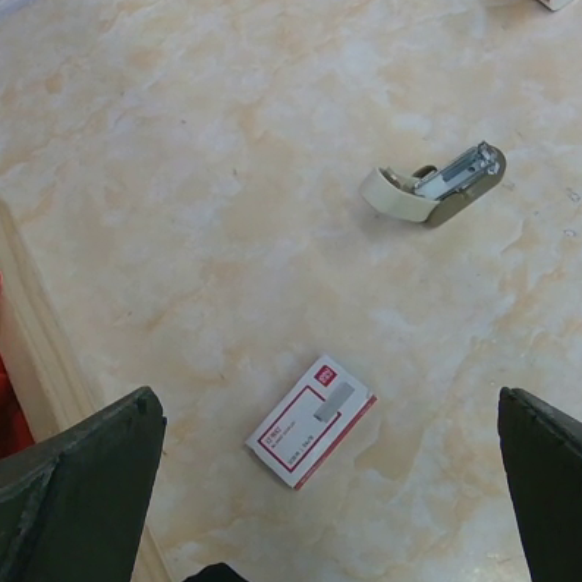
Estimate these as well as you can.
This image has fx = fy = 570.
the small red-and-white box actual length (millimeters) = 67
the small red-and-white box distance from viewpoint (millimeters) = 319
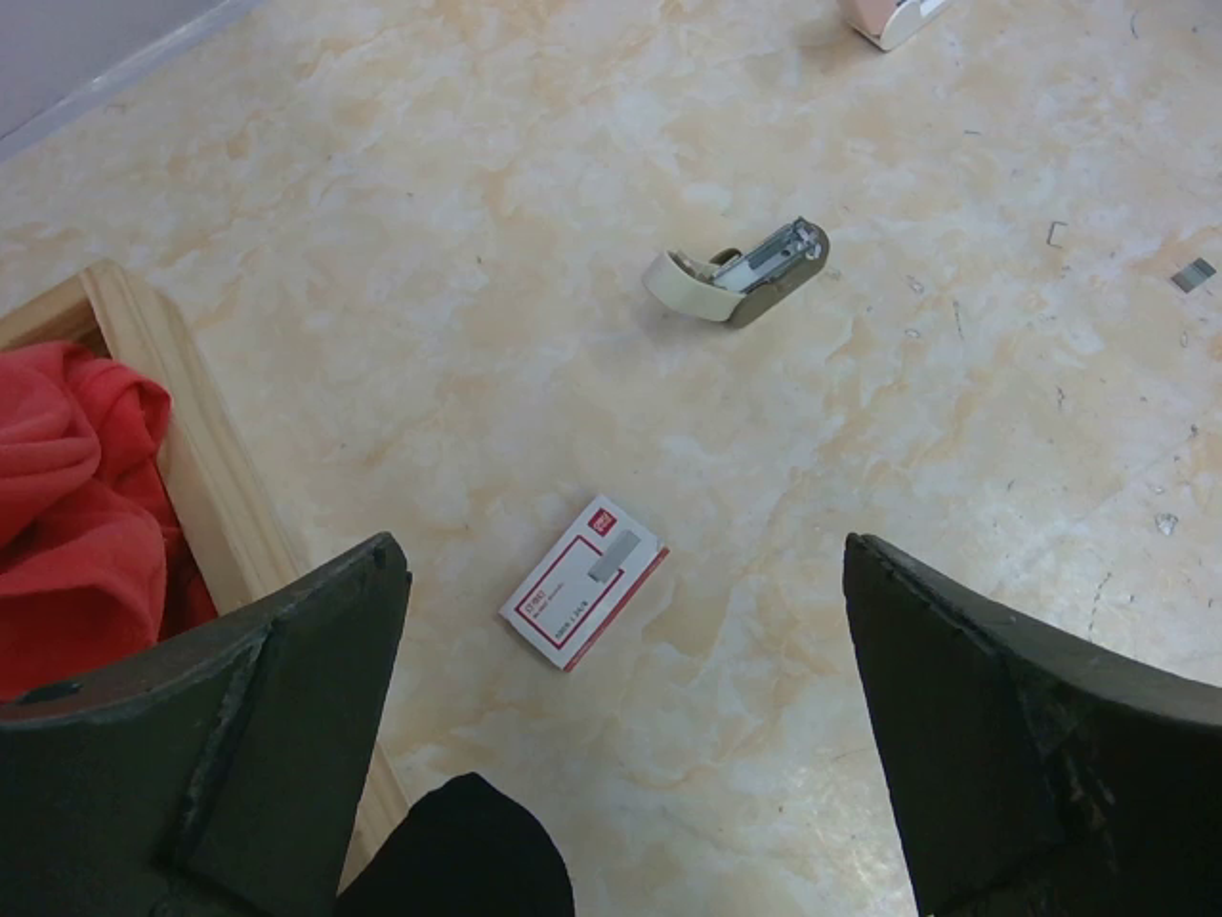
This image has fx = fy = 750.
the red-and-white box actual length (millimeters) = 67
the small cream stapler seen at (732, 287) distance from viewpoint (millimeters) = 339
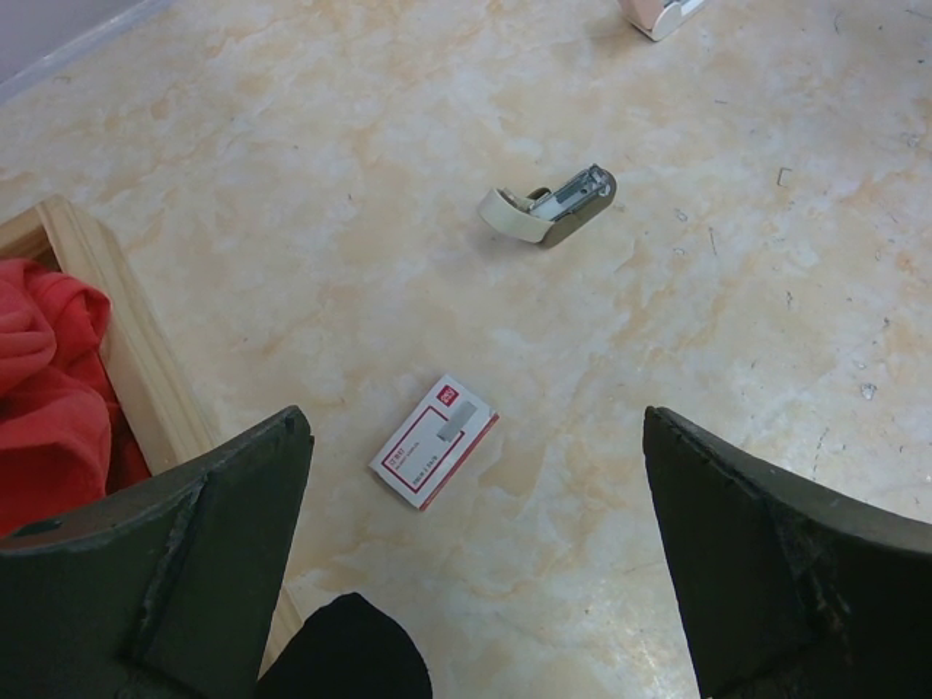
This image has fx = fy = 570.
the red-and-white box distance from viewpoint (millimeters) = 319
